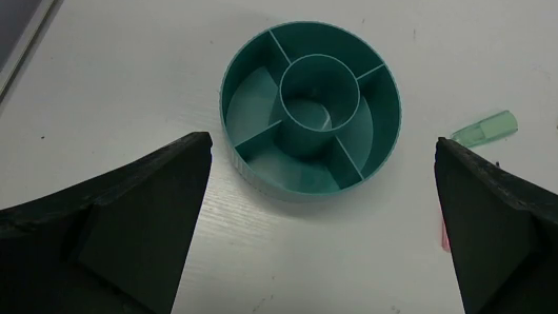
Estimate the round teal organizer at <310, 99>'s real width, not how big it looks in the image.
A) 8 cm
B) 17 cm
C) 4 cm
D) 34 cm
B
Could you estimate how far the round teal organizer at <310, 99> is from the camera?
A) 10 cm
B) 41 cm
C) 16 cm
D) 26 cm
B
